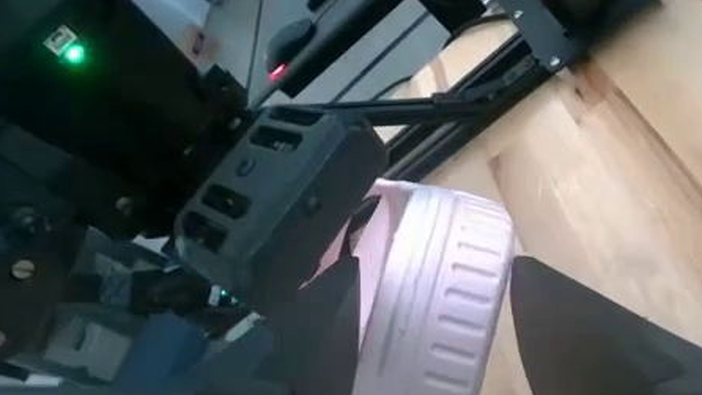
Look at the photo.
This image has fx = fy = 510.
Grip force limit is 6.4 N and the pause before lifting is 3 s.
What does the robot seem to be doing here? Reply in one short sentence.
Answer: The gripper seems to be holding or grasping a white ridged object above a wooden surface.
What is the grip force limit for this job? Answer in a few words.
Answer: 6.4 N
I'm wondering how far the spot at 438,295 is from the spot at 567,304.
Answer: 3.4 centimetres
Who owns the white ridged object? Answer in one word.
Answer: Unknown
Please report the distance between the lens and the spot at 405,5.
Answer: 82.3 centimetres
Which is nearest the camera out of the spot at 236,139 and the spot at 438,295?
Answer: The spot at 438,295
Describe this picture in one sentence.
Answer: A tilted close-up shows a white ridged object between two dark gripper fingers, with a light wooden surface on the right and black equipment with a glowing green light on the left.
